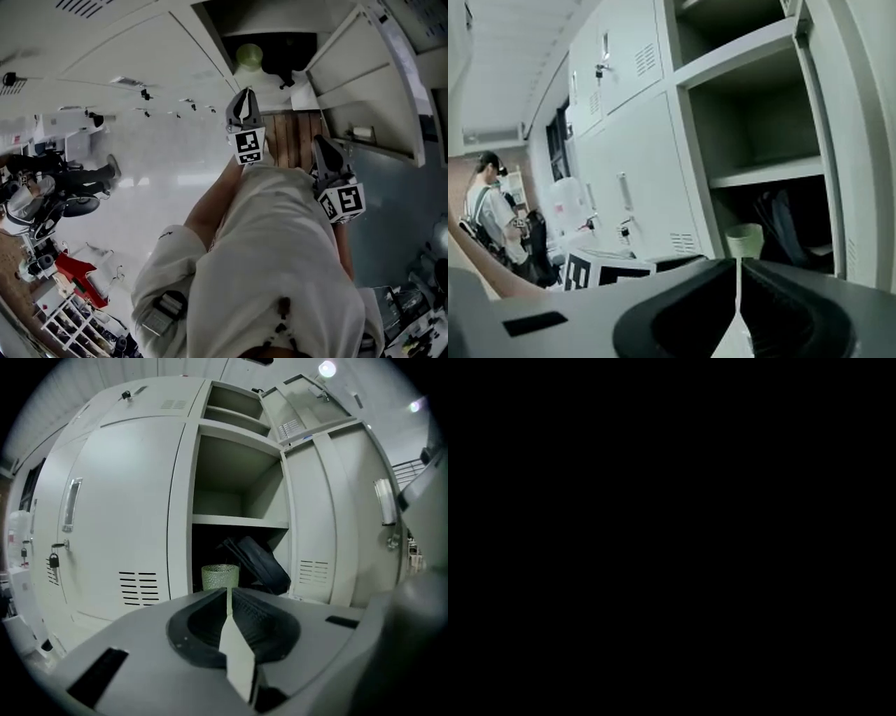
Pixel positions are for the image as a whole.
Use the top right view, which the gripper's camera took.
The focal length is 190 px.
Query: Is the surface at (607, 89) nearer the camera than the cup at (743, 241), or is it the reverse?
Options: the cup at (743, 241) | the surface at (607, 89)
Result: the cup at (743, 241)
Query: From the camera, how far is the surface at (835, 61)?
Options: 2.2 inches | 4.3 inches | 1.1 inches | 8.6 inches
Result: 4.3 inches
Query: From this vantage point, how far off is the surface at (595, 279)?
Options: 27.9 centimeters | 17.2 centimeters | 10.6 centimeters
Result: 17.2 centimeters
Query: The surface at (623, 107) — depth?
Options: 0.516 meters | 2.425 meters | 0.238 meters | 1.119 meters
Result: 0.516 meters
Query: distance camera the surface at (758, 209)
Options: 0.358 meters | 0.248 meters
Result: 0.358 meters
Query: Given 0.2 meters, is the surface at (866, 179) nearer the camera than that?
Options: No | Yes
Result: Yes
